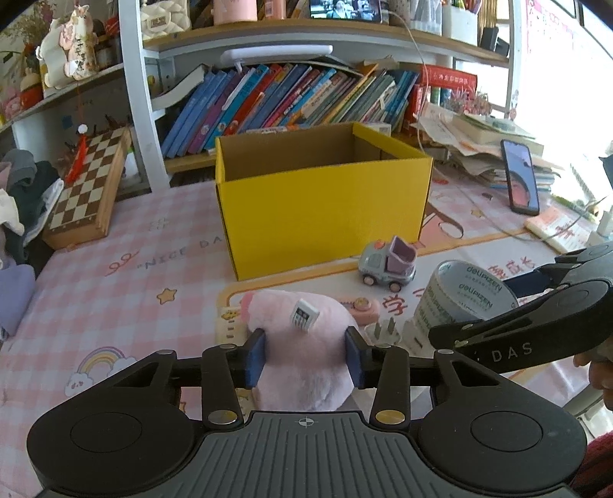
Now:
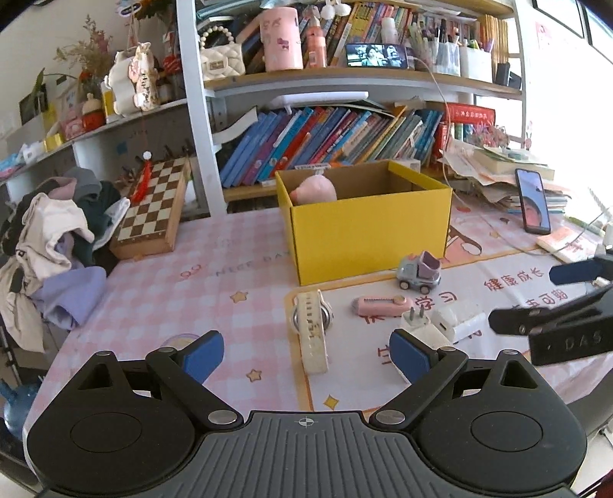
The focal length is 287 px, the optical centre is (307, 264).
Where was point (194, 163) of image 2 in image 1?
[133, 133]
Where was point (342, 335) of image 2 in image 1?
hidden
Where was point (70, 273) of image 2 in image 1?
[2, 273]
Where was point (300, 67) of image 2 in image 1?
[253, 19]
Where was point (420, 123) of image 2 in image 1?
[393, 83]
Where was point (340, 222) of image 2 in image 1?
[284, 201]
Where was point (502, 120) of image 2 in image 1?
[484, 87]
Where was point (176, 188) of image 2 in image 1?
[111, 163]
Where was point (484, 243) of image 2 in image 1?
[466, 224]
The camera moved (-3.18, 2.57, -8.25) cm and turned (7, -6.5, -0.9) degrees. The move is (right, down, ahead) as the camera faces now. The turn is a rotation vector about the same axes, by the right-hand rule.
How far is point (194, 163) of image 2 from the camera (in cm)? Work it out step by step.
Match in image 1: (133, 133)
Lens distortion: too large to triangulate
Estimated depth ≈ 65.7 cm
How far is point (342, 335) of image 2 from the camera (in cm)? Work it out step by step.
Match in image 1: hidden, so can't triangulate
Estimated depth ≈ 31.2 cm
